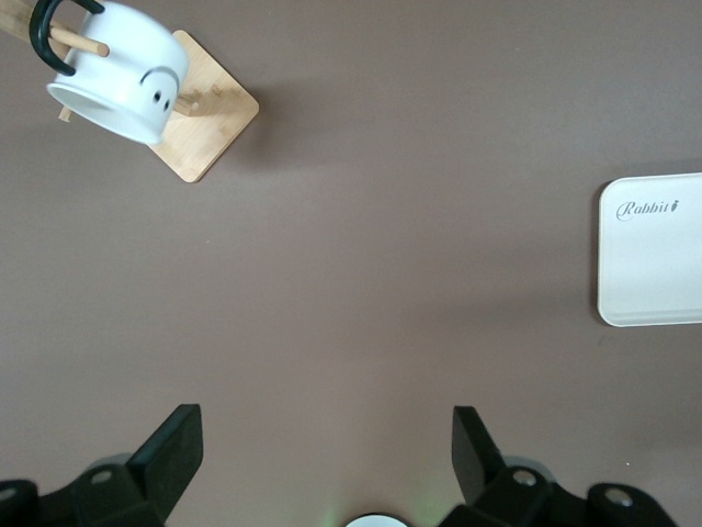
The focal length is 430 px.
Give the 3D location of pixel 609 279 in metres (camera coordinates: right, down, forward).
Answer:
(0.380, 0.017, 0.629)

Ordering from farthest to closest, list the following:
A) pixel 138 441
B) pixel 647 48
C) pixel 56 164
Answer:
pixel 138 441
pixel 56 164
pixel 647 48

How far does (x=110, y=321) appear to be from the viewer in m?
0.683

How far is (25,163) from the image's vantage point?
0.653m

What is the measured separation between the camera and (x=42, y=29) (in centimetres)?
31.7

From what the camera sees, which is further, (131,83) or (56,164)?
(56,164)

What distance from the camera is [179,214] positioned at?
2.141ft

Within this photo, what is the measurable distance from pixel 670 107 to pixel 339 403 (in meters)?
0.655

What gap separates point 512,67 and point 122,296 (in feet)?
2.252

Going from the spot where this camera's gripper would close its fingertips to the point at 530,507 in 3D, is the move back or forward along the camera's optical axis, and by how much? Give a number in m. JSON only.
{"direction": "back", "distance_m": 0.071}

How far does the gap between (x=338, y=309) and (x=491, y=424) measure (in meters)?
0.308

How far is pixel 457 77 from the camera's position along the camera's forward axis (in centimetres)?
60.5

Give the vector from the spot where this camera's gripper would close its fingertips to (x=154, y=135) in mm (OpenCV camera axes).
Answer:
(-176, -185, 228)

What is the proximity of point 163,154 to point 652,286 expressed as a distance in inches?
29.67

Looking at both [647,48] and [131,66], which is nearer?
[131,66]

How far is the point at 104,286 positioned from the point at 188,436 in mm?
638

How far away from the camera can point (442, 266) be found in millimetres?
645

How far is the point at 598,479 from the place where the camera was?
68.3cm

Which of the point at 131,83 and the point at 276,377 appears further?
the point at 276,377

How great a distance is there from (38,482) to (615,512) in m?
0.934

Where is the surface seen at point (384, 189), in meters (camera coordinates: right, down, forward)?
(0.044, -0.117, 0.633)

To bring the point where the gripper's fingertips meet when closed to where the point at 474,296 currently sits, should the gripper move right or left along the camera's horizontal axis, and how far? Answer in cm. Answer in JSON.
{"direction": "right", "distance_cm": 19.3}

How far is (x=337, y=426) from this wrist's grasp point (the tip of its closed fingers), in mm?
561

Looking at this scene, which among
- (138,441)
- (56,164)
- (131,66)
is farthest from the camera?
(138,441)

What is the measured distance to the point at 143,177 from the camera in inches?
25.47

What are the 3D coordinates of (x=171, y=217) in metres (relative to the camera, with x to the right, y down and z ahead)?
(-0.282, -0.077, 0.654)

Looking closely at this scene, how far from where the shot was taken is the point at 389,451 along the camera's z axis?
0.692 m
